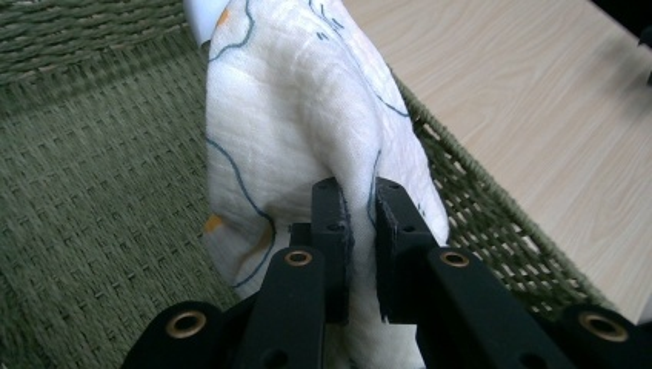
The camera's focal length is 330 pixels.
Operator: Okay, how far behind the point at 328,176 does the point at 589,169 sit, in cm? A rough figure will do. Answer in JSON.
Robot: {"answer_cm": 26}
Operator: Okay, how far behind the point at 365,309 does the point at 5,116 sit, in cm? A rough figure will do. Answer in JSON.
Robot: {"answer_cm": 17}
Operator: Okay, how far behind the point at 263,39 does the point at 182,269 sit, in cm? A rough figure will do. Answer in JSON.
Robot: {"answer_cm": 13}
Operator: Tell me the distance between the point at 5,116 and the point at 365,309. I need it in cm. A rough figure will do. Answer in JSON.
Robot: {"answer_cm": 32}
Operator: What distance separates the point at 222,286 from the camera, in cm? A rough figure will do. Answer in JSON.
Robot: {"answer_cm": 24}
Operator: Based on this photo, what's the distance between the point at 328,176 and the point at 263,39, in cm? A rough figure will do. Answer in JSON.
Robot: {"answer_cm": 5}
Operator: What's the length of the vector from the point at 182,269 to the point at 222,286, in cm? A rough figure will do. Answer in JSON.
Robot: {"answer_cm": 3}
